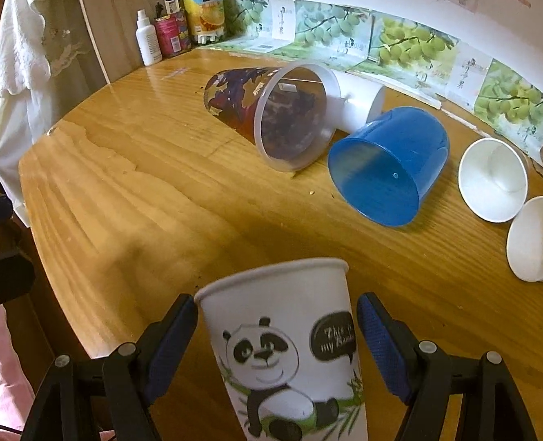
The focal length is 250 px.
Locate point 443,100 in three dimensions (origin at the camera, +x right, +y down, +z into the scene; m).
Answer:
(0.262, -0.188, 0.290)

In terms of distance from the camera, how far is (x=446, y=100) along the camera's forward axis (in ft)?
0.959

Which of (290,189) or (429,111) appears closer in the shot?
(290,189)

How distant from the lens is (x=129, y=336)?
13.5cm

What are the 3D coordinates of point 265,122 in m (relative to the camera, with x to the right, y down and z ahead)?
(-0.004, -0.065, 0.160)

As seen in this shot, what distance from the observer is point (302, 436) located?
2.48 inches

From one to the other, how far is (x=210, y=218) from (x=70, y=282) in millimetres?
137

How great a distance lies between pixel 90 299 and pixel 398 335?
0.200 metres

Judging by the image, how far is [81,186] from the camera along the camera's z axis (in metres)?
0.219

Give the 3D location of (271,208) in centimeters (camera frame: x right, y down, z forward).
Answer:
(0.0, -0.9, 18.6)

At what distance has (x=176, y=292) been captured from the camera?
0.153m

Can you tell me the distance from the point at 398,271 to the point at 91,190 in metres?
0.288

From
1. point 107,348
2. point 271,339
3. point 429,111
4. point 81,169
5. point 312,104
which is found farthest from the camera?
point 429,111

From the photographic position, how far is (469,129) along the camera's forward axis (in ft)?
0.823

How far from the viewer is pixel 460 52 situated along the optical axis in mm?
241

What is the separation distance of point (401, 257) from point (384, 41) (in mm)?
384

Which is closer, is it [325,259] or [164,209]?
[325,259]

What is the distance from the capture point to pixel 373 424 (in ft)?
0.326

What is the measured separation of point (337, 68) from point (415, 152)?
0.901ft

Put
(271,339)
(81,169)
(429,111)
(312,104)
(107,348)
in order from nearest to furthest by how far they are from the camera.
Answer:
(271,339)
(107,348)
(312,104)
(81,169)
(429,111)

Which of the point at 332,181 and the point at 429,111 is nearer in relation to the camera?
the point at 332,181

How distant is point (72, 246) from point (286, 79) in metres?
0.227

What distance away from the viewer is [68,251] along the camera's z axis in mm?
173
